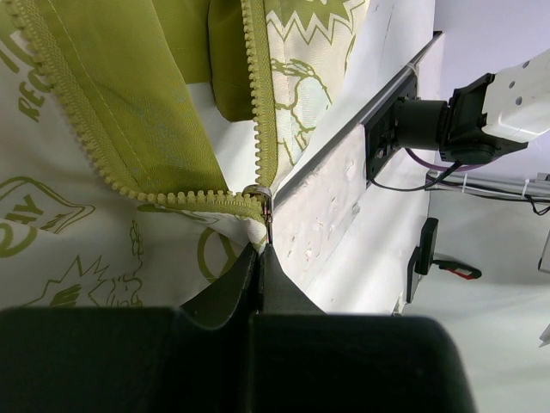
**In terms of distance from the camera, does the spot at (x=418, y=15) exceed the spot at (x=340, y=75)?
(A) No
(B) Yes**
B

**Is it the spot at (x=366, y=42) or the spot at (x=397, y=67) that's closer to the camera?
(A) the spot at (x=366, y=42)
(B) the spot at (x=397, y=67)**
A

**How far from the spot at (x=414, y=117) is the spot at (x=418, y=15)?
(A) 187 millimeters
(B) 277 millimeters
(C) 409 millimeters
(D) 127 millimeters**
A

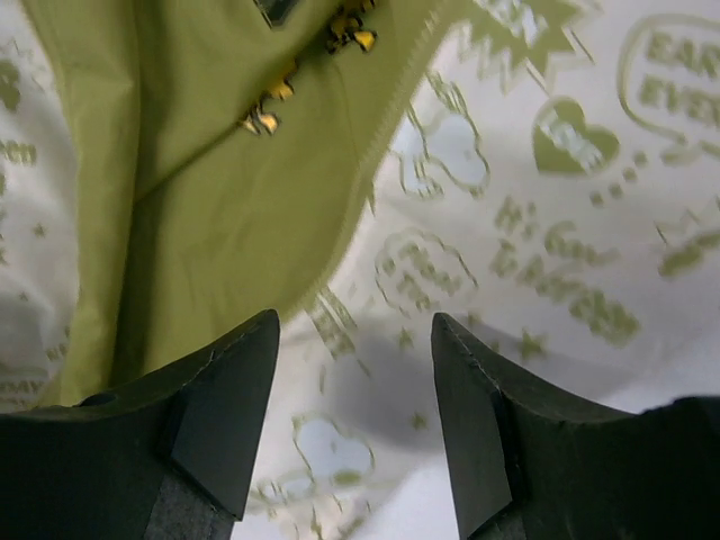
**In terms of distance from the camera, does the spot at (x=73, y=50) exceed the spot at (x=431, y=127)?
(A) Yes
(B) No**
A

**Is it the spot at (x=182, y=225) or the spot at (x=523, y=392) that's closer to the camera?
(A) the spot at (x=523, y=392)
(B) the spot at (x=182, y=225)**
A

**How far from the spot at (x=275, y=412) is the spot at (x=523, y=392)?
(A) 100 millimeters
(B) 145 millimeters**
B

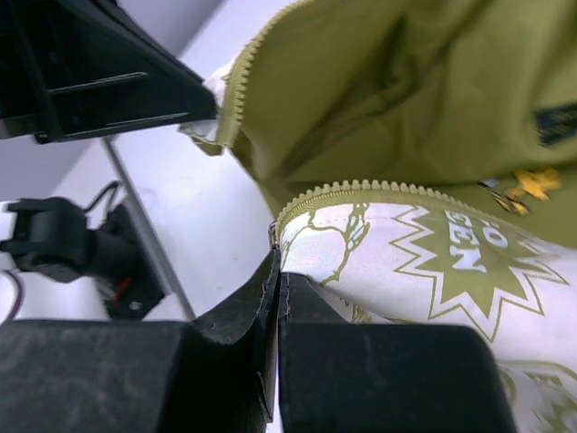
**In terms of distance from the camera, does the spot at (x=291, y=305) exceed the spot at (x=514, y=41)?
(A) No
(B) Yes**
A

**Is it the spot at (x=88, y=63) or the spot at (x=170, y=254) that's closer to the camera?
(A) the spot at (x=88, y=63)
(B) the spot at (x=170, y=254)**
A

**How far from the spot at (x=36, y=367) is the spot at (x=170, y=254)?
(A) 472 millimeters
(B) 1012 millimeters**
A

